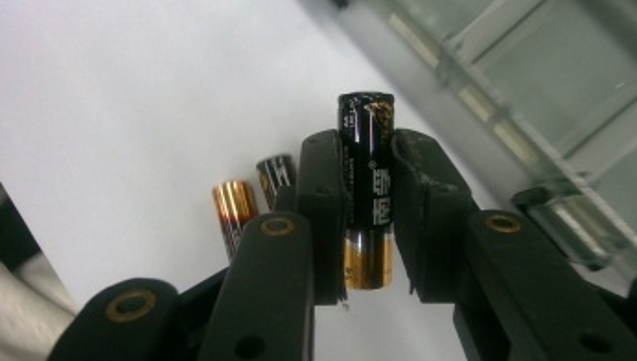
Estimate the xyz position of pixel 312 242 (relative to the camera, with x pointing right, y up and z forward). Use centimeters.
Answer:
(-0.1, -1.0, 6.8)

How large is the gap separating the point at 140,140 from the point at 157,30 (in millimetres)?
48

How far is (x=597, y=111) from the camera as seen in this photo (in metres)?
0.13

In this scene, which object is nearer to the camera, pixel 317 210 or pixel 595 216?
pixel 317 210

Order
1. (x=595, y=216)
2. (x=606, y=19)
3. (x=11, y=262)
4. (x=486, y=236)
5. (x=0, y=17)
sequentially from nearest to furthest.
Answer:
1. (x=486, y=236)
2. (x=595, y=216)
3. (x=606, y=19)
4. (x=0, y=17)
5. (x=11, y=262)

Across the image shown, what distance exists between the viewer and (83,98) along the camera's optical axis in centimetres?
17.9

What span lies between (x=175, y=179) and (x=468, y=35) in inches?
4.80

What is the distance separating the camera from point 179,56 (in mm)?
168

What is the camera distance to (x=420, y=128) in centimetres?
14.4

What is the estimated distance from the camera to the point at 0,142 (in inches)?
7.43

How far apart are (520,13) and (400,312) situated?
10.9 centimetres

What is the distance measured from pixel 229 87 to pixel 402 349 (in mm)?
119

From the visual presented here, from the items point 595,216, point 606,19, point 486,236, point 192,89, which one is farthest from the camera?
point 192,89

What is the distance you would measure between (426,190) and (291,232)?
0.03 m

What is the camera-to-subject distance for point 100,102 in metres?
0.18

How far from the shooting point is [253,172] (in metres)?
0.16

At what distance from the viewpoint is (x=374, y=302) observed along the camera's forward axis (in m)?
0.14

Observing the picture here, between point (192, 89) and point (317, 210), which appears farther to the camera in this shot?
point (192, 89)

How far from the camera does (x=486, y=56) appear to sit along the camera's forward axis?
5.46 inches

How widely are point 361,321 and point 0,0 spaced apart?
0.22 m

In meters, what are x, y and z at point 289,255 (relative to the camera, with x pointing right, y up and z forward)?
(-0.004, -0.012, 0.064)

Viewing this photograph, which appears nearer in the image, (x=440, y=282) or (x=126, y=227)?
(x=440, y=282)

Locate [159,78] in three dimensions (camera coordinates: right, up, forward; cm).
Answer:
(-6.7, 4.3, 17.0)
